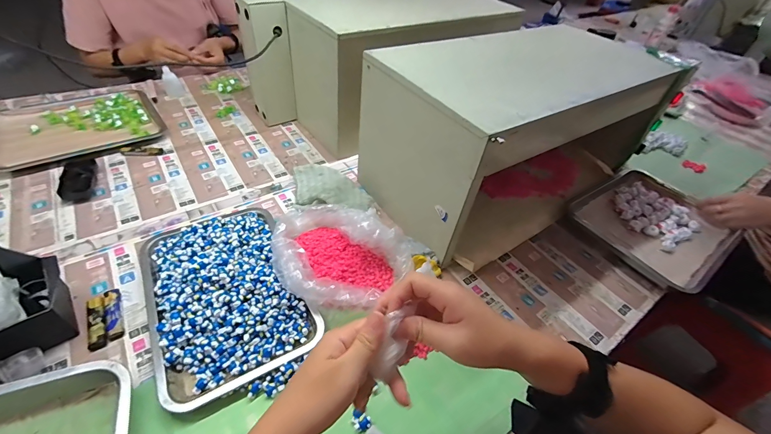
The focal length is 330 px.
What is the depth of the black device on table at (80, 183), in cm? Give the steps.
Opposite edges: (77, 161), (77, 204)
Real span ≈ 8.5 cm
Apparent span = 204 − 161 = 43 px
Distance = focal length × real span ÷ apparent span = 330 × 8.5 ÷ 43 = 65.2 cm
